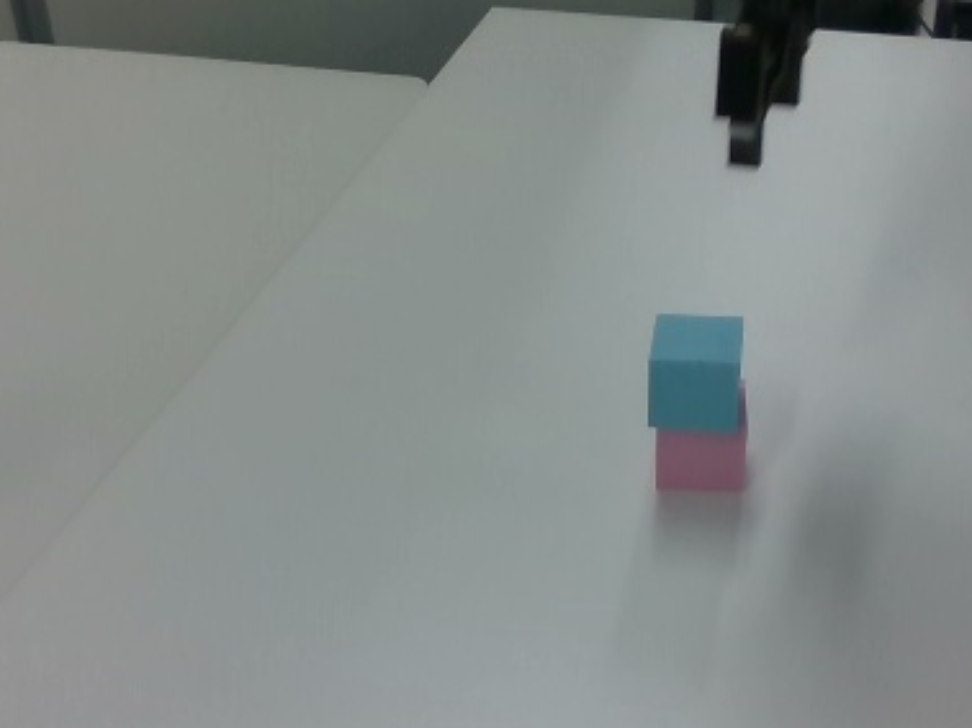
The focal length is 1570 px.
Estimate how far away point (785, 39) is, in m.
0.992
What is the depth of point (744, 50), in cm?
96.2
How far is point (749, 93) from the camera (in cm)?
97.4
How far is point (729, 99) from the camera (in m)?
1.005
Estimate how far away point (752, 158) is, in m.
1.023
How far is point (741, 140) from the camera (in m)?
1.013
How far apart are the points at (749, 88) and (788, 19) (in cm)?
6.1
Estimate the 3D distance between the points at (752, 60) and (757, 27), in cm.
2.6
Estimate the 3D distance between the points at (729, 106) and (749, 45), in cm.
4.5
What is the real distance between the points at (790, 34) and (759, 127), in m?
0.060
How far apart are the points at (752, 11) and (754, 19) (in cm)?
0.6
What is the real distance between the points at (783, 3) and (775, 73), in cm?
4.3
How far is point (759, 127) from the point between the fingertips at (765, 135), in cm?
6.0
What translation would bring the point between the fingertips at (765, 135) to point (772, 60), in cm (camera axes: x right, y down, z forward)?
-1.0, -3.6, -6.3
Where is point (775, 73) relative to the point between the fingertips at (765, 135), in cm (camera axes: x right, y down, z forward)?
-1.1, -2.5, -7.3
